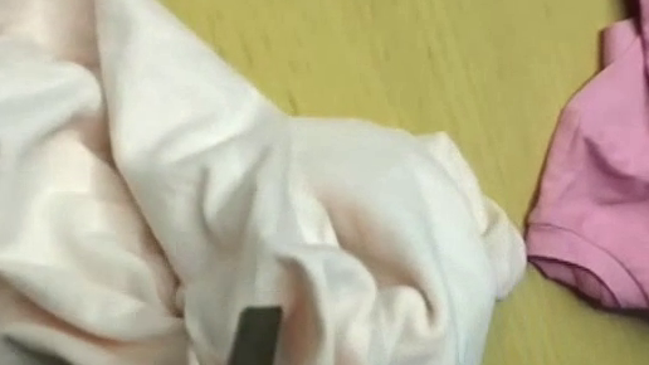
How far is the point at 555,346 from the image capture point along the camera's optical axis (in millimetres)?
419

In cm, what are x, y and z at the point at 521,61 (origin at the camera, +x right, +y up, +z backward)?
(8.3, 5.1, -38.8)

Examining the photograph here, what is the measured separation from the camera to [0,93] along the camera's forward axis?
235 millimetres

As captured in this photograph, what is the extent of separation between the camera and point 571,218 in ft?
1.320

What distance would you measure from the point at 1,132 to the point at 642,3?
11.68 inches

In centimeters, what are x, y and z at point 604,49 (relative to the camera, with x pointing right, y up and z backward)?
(12.7, 6.0, -41.6)

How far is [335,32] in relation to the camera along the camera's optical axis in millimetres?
334

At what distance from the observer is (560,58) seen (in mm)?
402

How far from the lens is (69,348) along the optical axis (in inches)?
8.77

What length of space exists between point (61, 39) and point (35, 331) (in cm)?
8.5

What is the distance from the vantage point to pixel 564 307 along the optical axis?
0.420 metres

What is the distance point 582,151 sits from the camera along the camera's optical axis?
1.312 ft

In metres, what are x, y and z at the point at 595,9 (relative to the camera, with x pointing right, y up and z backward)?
(0.121, 0.077, -0.413)

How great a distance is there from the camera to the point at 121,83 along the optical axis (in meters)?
0.242
